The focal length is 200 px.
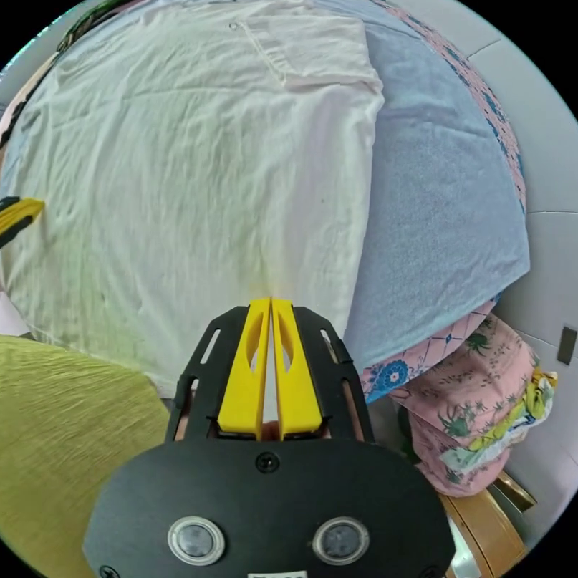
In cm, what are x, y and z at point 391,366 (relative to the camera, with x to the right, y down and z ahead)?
(13.8, 9.8, 23.7)

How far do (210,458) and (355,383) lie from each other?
58 millimetres

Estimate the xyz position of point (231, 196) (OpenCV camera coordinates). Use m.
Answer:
(-0.052, -0.089, 0.178)

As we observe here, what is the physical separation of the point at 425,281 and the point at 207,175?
27.2 centimetres

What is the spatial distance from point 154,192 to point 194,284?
4.23 inches

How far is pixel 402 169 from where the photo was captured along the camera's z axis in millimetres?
201

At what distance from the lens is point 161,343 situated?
0.187m

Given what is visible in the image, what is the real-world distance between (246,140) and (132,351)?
26.3 cm

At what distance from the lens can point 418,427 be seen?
79.3cm

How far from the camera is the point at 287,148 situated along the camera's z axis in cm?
17.4

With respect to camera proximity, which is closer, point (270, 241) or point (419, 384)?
point (270, 241)

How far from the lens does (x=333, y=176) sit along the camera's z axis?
185mm

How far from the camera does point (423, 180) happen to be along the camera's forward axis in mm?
207

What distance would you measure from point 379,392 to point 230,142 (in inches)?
13.67

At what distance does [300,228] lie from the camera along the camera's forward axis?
0.620 feet

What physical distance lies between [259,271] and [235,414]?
148 mm

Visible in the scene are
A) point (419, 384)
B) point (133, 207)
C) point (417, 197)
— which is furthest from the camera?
point (419, 384)

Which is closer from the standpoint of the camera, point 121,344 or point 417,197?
point 121,344

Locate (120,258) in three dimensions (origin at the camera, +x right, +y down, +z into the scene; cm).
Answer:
(-17.8, -3.9, 16.8)

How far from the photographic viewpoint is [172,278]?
0.180m

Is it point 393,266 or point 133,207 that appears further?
point 393,266

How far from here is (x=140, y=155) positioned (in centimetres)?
15.6

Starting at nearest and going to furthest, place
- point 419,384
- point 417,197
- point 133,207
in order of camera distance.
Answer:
1. point 133,207
2. point 417,197
3. point 419,384
